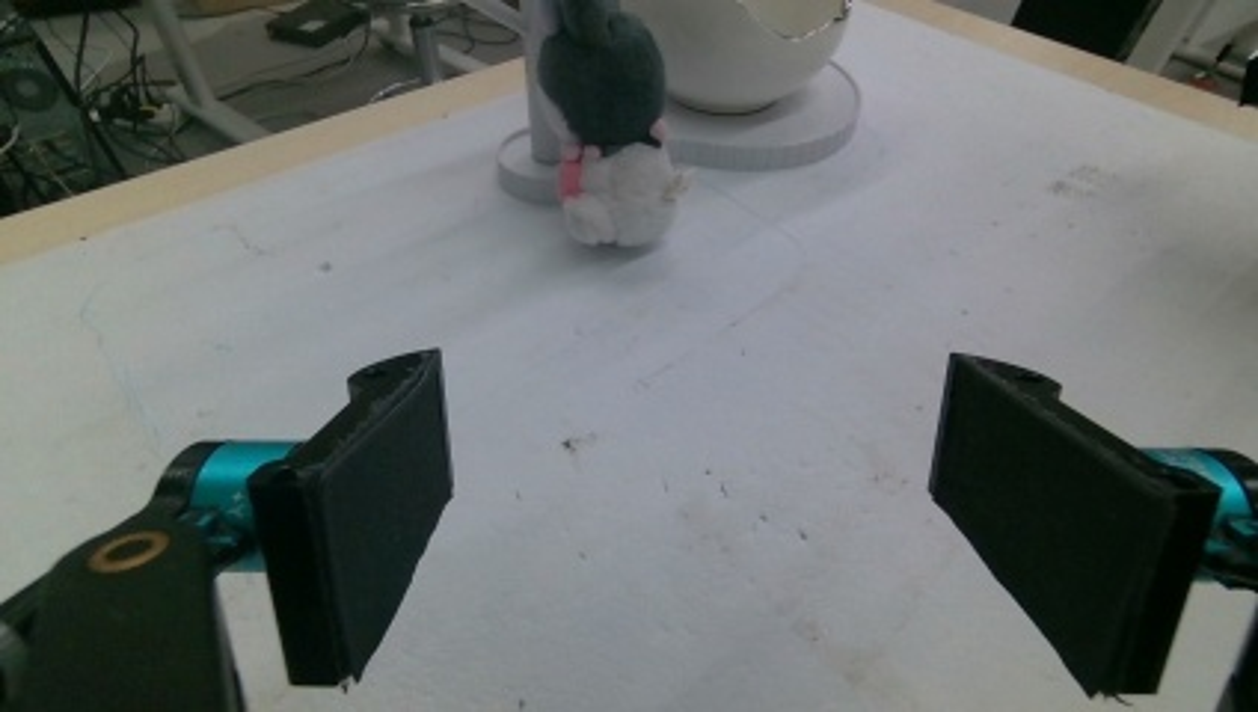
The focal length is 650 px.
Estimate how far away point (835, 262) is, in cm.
32.0
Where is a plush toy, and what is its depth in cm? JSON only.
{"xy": [600, 63], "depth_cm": 26.1}
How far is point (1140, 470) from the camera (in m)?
0.07
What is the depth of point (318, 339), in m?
0.27
